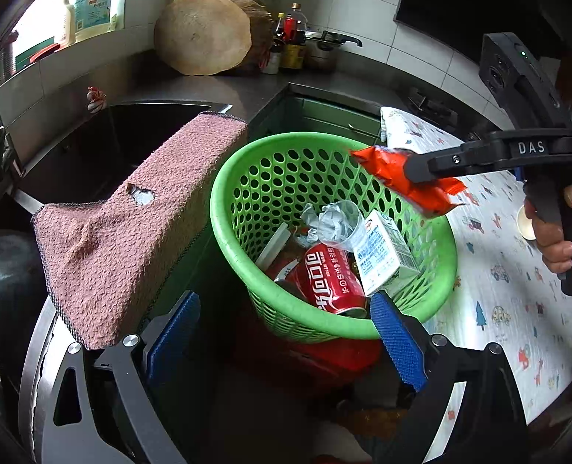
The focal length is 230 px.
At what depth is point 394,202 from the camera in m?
0.305

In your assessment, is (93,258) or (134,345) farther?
(93,258)

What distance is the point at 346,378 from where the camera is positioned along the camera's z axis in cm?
36.6

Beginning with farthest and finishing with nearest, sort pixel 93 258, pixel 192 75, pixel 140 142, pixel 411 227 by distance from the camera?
pixel 192 75 → pixel 140 142 → pixel 411 227 → pixel 93 258

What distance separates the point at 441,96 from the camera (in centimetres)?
83.6

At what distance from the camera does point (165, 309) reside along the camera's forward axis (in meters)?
0.217

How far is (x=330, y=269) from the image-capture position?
0.893 ft

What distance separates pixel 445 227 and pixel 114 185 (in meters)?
0.699

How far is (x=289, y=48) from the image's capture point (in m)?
0.609

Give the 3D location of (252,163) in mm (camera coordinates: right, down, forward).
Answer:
(-39, -81, 260)

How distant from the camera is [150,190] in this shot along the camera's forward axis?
22.1 cm

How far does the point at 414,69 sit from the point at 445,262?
1.155 m

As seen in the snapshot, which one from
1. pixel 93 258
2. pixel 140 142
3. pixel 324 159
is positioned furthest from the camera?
pixel 140 142

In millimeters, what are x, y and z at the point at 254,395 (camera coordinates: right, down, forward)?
(-73, 377, 422)

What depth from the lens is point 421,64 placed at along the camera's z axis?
2.487 feet

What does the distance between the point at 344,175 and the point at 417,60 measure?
1.048 m

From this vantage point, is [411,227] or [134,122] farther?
[134,122]

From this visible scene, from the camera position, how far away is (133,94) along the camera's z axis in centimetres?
43.8

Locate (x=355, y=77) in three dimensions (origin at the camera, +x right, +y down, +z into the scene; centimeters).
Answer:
(32.4, -71.6, 84.7)

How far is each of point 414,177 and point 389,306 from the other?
0.097m

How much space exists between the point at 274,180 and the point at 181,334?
0.259 meters
